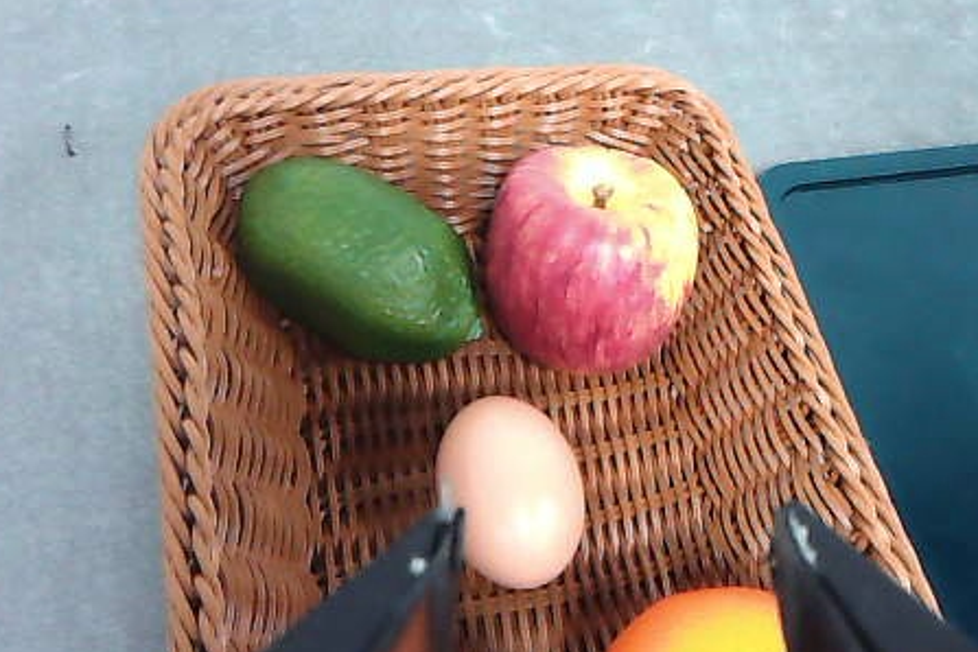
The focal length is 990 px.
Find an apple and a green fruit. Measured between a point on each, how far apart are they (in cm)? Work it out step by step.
Apple: at (591, 233), depth ≈ 30.2 cm
Green fruit: at (353, 259), depth ≈ 30.4 cm
Offset across the image ≈ 7.3 cm
Depth offset = 30.4 − 30.2 = 0.2 cm
Straight-line distance = √(offset across the image² + depth offset²) = √(7.3² + 0.2²) = 7.3 cm
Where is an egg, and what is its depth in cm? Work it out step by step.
Position in the image: (504, 467)
Edge pixels: (474, 401), (549, 578)
Apparent size = √((549 − 474)² + (578 − 401)²) = 192 px
True size ≈ 5.8 cm
Depth = focal length × true size ÷ apparent size = 990 × 5.8 ÷ 192 = 29.9 cm
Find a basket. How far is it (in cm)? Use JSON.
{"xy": [296, 449], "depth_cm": 31.4}
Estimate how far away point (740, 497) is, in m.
0.330
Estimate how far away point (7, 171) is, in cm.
36.3
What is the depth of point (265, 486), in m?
0.287
